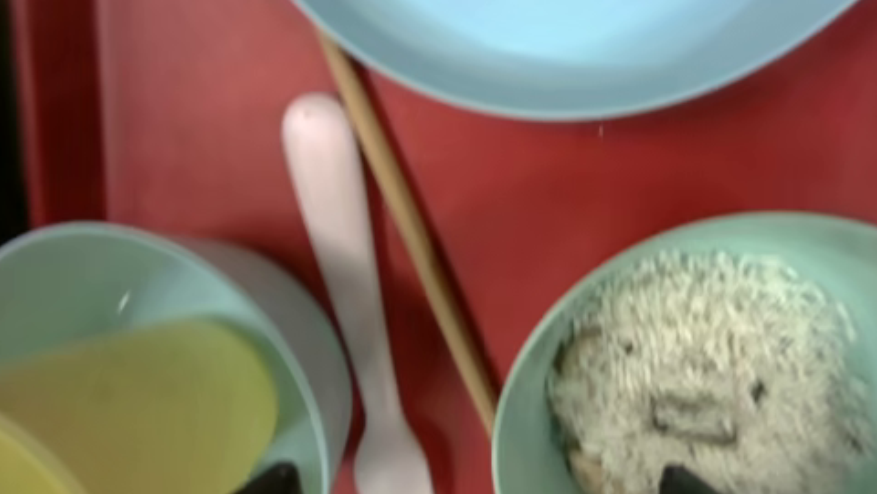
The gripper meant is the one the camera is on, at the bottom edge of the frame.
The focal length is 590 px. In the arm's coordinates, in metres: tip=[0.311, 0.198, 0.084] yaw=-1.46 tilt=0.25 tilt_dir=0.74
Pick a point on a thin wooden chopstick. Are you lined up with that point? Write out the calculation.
Thin wooden chopstick: pixel (368, 128)
Where the gripper would land: (523, 323)
Error right in the image ~ -0.045 m
Error up in the image ~ 0.057 m
Image right, in the arm's axes = (cos(yaw), sin(yaw)) = (cos(-1.46), sin(-1.46)) = (0.111, -0.994)
Image up, in the arm's axes = (-sin(yaw), cos(yaw)) = (0.994, 0.111)
Move = error right * image right + error up * image up = -0.045 * (0.111, -0.994) + 0.057 * (0.994, 0.111) = (0.052, 0.051) m
New position = tip + move = (0.311, 0.198) + (0.052, 0.051) = (0.363, 0.249) m
Distance to move = sqrt(0.052**2 + 0.051**2) = 0.073 m
Lined up (within 0.02 m)? 0.073 >= 0.02, so no
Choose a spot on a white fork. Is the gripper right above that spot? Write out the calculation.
White fork: pixel (393, 476)
Where the gripper would land: (523, 323)
Error right in the image ~ -0.041 m
Error up in the image ~ -0.051 m
Image right, in the arm's axes = (cos(yaw), sin(yaw)) = (cos(-1.46), sin(-1.46)) = (0.111, -0.994)
Image up, in the arm's axes = (-sin(yaw), cos(yaw)) = (0.994, 0.111)
Move = error right * image right + error up * image up = -0.041 * (0.111, -0.994) + (-0.051) * (0.994, 0.111) = (-0.055, 0.035) m
New position = tip + move = (0.311, 0.198) + (-0.055, 0.035) = (0.256, 0.233) m
Distance to move = sqrt((-0.055)**2 + 0.035**2) = 0.065 m
Lined up (within 0.02 m)? 0.065 >= 0.02, so no
